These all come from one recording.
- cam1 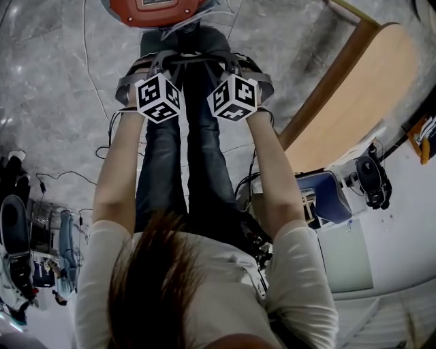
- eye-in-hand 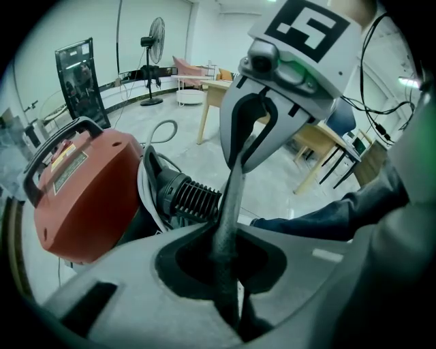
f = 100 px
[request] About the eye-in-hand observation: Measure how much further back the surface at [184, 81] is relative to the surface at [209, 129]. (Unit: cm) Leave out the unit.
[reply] 79
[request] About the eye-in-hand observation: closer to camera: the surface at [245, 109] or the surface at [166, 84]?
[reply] surface at [245, 109]
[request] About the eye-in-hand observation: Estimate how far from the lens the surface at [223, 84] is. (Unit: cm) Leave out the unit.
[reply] 48
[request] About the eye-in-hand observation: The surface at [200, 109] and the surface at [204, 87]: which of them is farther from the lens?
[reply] surface at [204, 87]
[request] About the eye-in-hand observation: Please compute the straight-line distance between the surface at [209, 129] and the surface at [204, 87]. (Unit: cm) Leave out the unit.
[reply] 253
